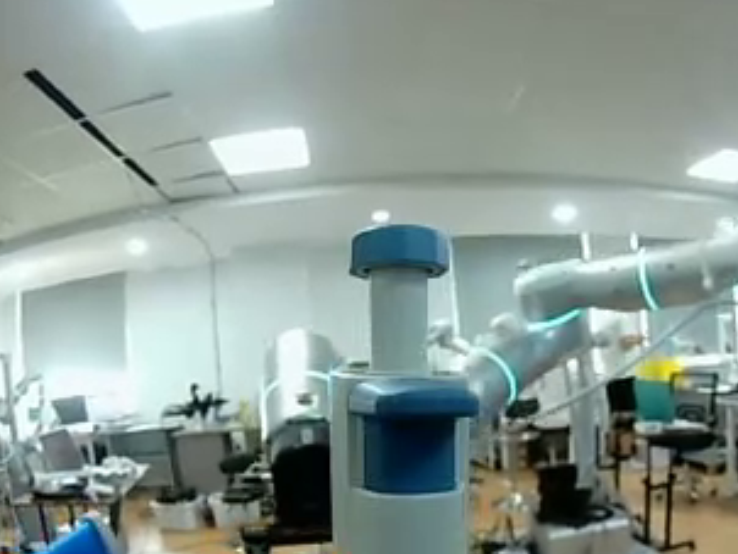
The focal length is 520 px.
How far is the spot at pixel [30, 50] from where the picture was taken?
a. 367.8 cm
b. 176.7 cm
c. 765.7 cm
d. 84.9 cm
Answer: b. 176.7 cm
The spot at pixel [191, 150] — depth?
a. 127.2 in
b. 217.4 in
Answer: a. 127.2 in
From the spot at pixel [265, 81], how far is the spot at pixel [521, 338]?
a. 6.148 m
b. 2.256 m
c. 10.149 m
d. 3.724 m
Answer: b. 2.256 m
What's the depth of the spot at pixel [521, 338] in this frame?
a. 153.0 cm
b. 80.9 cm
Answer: b. 80.9 cm
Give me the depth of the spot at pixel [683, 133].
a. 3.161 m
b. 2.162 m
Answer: a. 3.161 m
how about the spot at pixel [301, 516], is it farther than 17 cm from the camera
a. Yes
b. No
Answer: a. Yes
